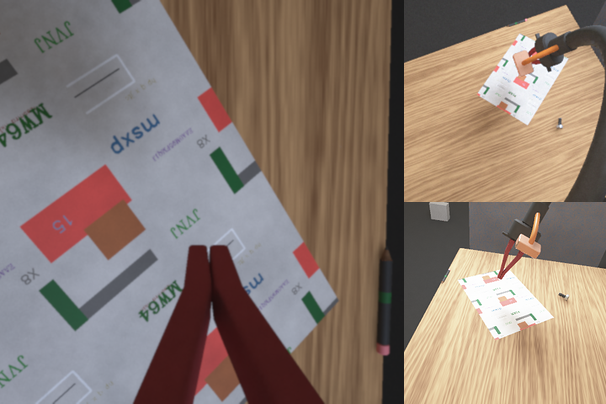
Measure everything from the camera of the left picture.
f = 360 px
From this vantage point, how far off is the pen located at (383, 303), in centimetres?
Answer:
29.8 cm
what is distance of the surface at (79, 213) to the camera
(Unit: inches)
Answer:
7.8 in
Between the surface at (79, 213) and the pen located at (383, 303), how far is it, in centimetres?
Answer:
24.7 cm
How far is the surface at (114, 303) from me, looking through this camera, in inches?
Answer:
8.2 in
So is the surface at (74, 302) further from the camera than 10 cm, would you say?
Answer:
yes
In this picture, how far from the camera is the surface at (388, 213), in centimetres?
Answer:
164.2 cm
